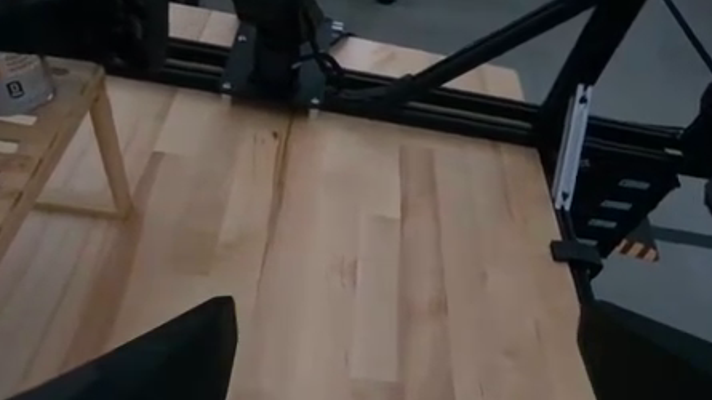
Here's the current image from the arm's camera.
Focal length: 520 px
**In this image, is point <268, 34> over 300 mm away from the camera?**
yes

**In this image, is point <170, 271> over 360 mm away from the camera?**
yes

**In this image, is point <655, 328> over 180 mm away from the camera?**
no

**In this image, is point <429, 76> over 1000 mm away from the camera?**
no

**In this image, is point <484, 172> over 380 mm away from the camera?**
yes

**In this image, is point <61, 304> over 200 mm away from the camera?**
yes

